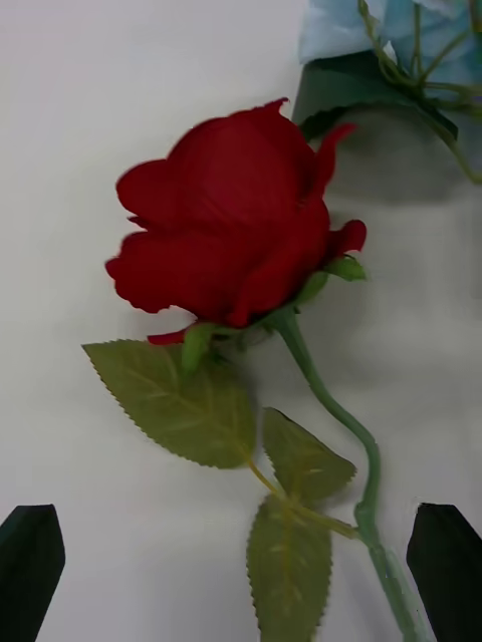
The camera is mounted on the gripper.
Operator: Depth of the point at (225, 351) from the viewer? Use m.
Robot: approx. 0.169 metres
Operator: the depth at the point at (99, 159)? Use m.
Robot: approx. 0.196 metres
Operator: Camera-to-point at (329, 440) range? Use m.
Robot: approx. 0.158 metres
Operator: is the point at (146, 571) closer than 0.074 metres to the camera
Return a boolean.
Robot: false
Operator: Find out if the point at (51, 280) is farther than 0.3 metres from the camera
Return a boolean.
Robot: false
